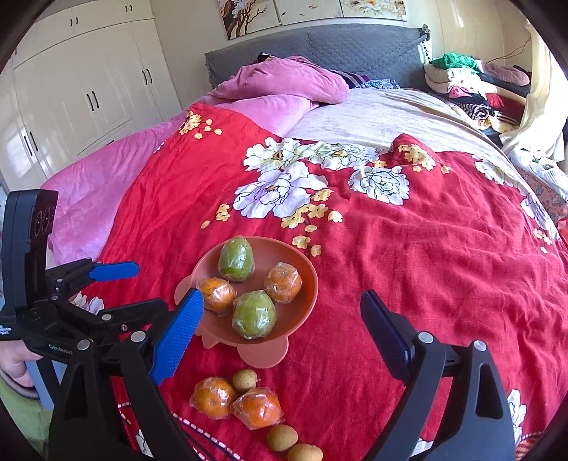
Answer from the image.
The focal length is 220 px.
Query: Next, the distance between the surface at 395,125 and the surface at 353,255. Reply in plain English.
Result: About 58 centimetres, straight-line.
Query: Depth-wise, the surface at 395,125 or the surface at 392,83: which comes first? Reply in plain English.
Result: The surface at 395,125 is nearer.
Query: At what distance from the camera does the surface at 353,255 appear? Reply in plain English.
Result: It's about 24 centimetres away.
